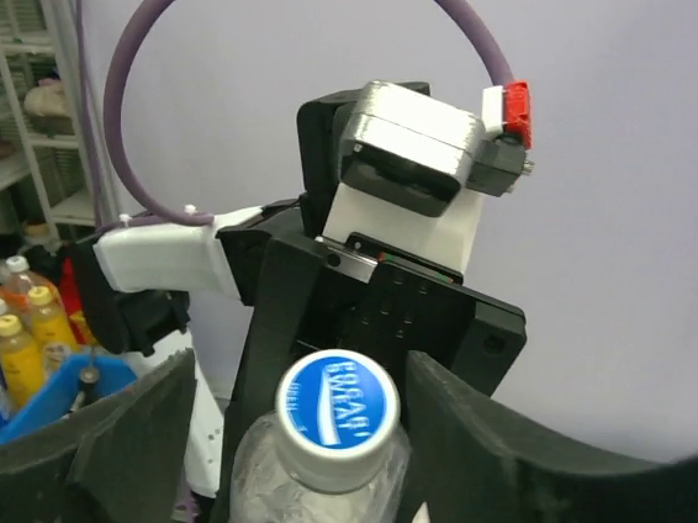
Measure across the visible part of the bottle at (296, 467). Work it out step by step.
Real size: about 5.4 cm
Endpoints: (237, 454), (399, 491)
Apparent size = sqrt((399 - 237)^2 + (491 - 454)^2) = 166 px
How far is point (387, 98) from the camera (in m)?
0.153
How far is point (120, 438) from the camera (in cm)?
9.1
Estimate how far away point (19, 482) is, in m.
0.062
